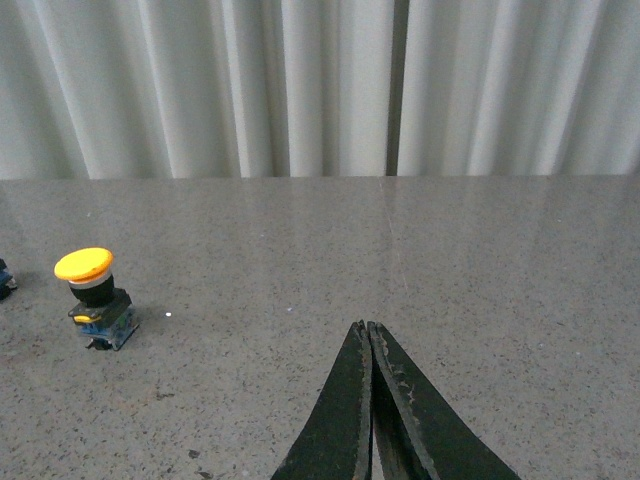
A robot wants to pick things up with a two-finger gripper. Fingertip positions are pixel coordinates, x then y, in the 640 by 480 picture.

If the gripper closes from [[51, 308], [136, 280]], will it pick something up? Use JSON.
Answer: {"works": true}

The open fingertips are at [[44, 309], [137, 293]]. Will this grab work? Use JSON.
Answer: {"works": true}

